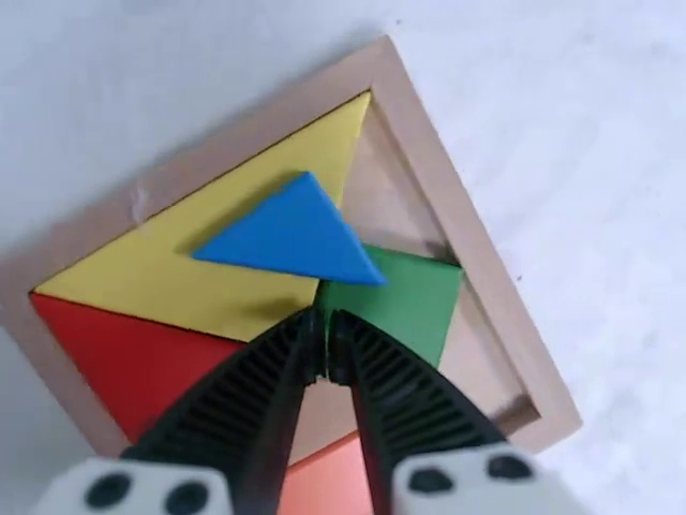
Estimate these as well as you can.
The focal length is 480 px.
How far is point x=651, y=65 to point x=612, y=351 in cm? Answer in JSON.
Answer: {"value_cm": 8.2}
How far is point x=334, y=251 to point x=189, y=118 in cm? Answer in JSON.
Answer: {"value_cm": 5.1}
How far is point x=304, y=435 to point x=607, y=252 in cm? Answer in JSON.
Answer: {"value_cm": 10.0}
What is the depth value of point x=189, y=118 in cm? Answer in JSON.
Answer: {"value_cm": 12.5}
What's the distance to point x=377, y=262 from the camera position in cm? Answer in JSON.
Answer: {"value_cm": 12.6}
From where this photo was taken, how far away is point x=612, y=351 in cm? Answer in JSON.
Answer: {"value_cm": 14.6}
